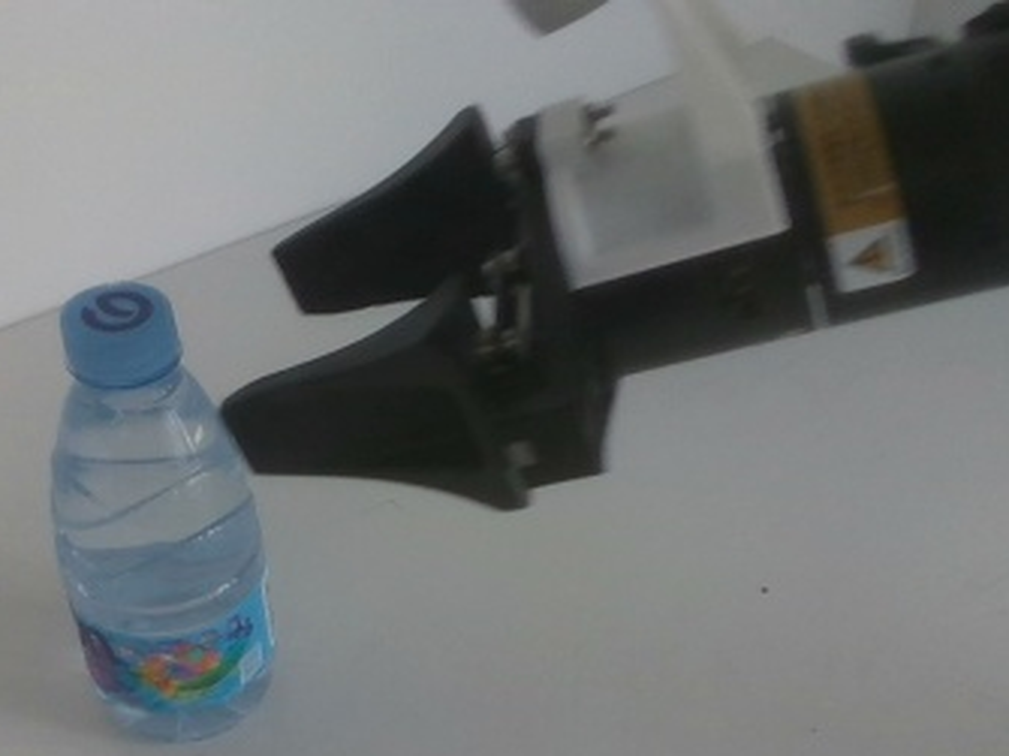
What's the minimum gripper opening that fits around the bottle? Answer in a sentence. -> I'd estimate 6cm.
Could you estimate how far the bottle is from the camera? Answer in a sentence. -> Its depth is about 42cm.
